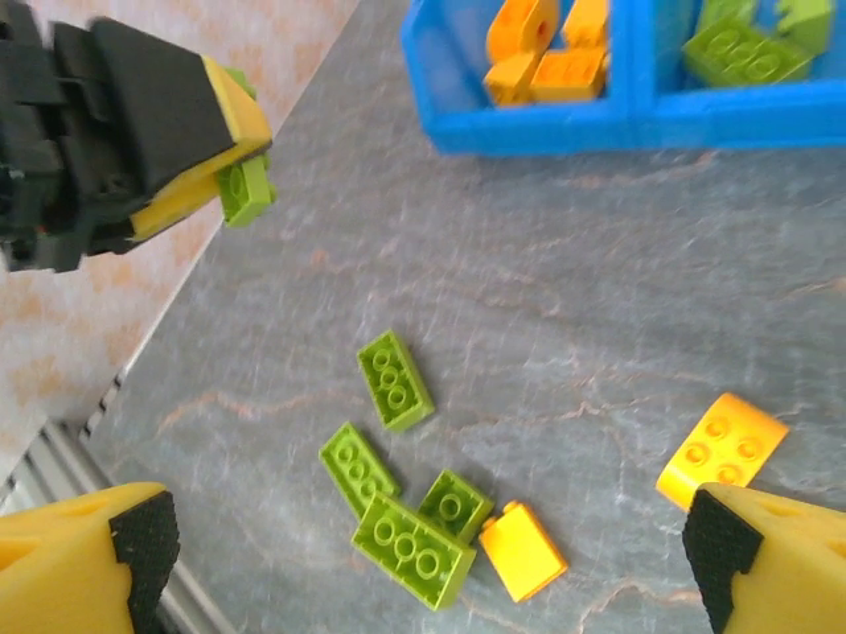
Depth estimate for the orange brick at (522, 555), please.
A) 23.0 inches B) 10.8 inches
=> B)
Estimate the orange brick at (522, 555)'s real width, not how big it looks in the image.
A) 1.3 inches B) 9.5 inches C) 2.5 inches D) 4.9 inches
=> A)
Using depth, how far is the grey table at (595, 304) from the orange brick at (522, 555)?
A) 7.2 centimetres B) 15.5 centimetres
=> B)
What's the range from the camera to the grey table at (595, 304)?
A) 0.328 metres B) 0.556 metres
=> A)
